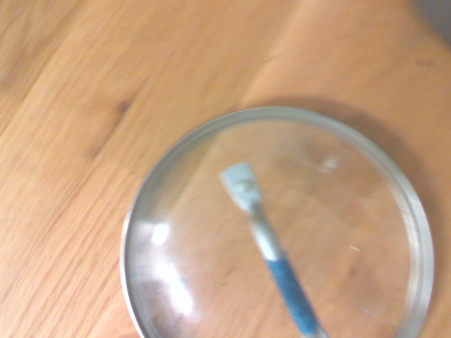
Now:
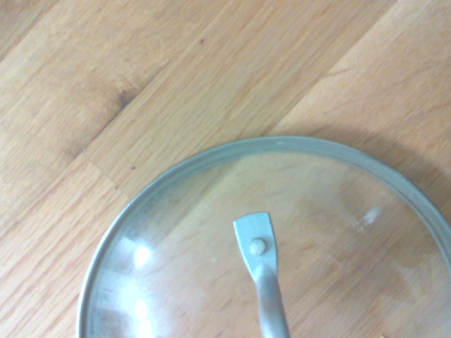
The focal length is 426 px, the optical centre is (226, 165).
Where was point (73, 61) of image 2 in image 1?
[80, 86]
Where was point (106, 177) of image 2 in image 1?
[122, 166]
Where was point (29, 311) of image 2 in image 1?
[83, 279]
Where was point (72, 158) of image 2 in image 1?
[93, 157]
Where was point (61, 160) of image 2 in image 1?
[86, 161]
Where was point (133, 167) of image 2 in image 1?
[141, 156]
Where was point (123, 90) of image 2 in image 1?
[121, 100]
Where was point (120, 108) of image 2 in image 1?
[122, 113]
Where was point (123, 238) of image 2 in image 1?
[143, 209]
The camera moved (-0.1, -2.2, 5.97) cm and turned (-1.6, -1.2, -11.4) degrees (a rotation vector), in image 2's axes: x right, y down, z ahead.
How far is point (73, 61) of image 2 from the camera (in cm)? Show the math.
Match in image 1: (80, 86)
Lens distortion: small
Corrected for the turn = (80, 86) rotated by (1.6, 1.2, 11.4) degrees = (109, 48)
Shift in x = 109 - 73 = 36 px
Pixels from centre = 109 - 226 = -117 px
Depth = (focal length * move right - pixels from centre * move ahead) / shift = (426 * (-0.1) - (-117) * 5.97) / 36 = (-42.6 - (-698.49)) / 36 = 655.89 / 36 = 18.2 cm
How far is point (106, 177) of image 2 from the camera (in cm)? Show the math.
Match in image 1: (122, 166)
Lens distortion: small
Corrected for the turn = (122, 166) rotated by (1.6, 1.2, 11.4) degrees = (134, 135)
Shift in y = 135 - 177 = -42 px
Pixels from centre = 135 - 165 = -30 px
Depth = (focal length * move down - pixels from centre * move ahead) / shift = (426 * (-2.2) - (-30) * 5.97) / (-42) = (-937.2 - (-179.1)) / (-42) = -758.1 / (-42) = 18.1 cm
